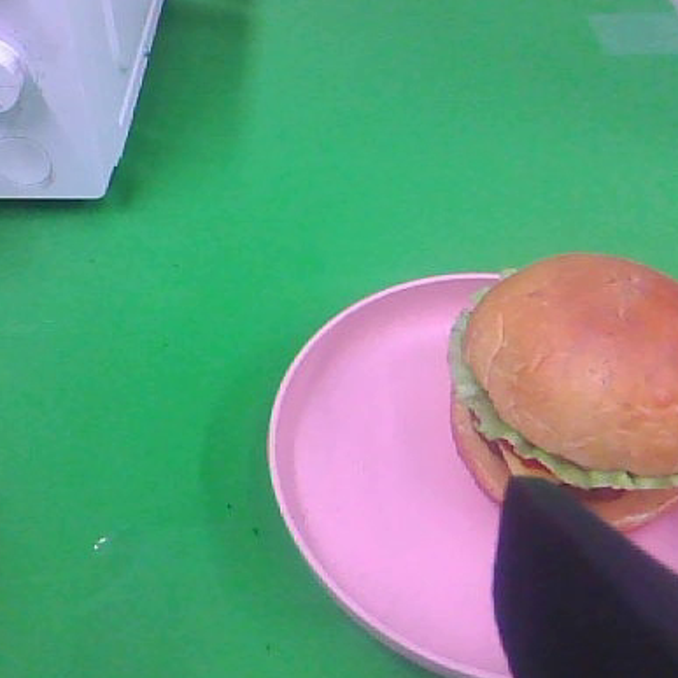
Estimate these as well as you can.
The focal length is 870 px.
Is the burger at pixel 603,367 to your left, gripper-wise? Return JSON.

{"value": false}

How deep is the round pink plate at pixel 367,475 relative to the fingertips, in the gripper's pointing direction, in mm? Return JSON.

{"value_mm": 245}

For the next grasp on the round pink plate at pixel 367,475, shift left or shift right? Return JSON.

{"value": "right"}

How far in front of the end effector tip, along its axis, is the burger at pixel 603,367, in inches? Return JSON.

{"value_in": 7.5}

